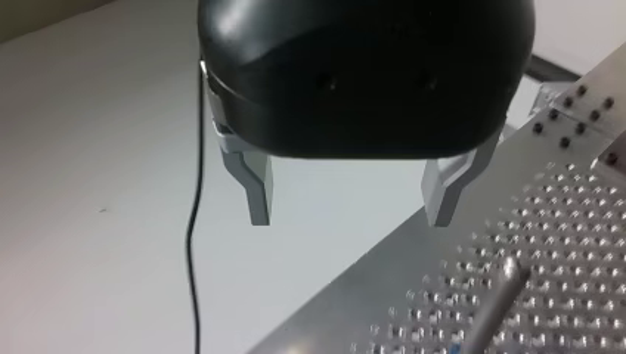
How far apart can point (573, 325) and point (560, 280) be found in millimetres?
36

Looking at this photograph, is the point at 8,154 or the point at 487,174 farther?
the point at 8,154

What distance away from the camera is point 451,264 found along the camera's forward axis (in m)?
0.36

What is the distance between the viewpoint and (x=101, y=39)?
177.9cm

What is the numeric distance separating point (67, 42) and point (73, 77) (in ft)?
0.86

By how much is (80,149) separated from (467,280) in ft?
4.29

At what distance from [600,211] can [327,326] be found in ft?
0.85

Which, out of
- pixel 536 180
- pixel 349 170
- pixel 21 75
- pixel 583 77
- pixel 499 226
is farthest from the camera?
pixel 21 75

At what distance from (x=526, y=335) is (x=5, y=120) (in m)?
1.64

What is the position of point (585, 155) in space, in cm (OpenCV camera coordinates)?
(25.9, -3.4, 43.6)

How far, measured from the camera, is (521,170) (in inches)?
16.78

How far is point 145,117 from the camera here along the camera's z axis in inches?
57.52

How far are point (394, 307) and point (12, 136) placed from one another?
1.47 m

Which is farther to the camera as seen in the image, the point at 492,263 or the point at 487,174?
the point at 487,174

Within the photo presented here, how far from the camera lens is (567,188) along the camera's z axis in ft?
1.34

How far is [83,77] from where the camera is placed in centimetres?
160.7

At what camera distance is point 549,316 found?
13.02 inches

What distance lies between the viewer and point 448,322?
12.96 inches

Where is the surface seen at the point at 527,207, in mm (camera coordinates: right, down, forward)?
(185, 14, 397)

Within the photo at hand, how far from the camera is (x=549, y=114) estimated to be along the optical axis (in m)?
0.47

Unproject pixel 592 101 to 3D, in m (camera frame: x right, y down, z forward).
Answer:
(0.298, -0.098, 0.488)

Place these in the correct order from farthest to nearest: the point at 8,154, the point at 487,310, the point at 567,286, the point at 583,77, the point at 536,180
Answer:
the point at 8,154
the point at 583,77
the point at 536,180
the point at 567,286
the point at 487,310

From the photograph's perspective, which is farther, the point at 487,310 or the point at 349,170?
the point at 349,170
